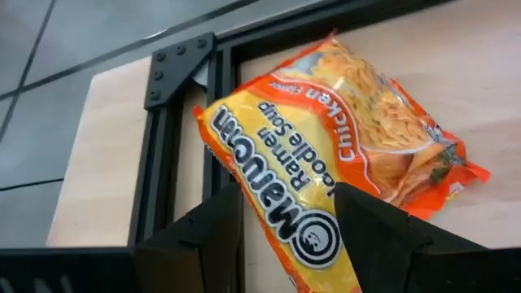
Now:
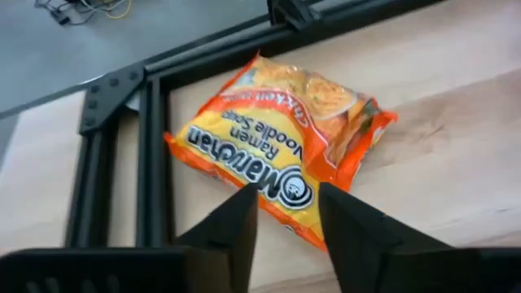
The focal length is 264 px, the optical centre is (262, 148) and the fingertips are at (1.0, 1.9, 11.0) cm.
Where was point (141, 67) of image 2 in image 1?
[210, 34]
